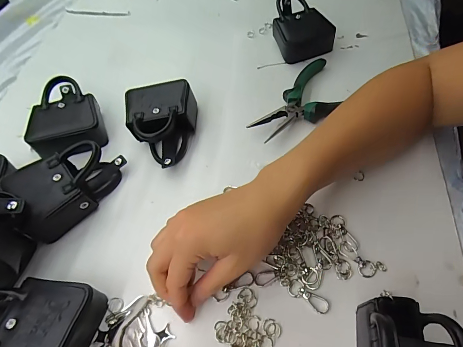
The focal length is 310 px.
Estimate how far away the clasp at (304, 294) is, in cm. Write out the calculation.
Edges: (283, 278), (327, 312)
Physical size ~ 4.9 cm
Apparent size = sqrt((327 - 283)**2 + (312 - 278)**2) = 56 px
Depth = focal length * physical size / apparent size = 310 * 4.9 / 56 = 27.1 cm
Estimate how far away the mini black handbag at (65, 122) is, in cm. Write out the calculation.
Edges: (23, 136), (108, 136)
Physical size ~ 10.2 cm
Apparent size = 108 - 23 = 85 px
Depth = focal length * physical size / apparent size = 310 * 10.2 / 85 = 37.2 cm
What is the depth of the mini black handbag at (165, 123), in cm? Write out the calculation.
Edges: (163, 82), (163, 168)
Physical size ~ 10.0 cm
Apparent size = 168 - 82 = 86 px
Depth = focal length * physical size / apparent size = 310 * 10.0 / 86 = 36.0 cm
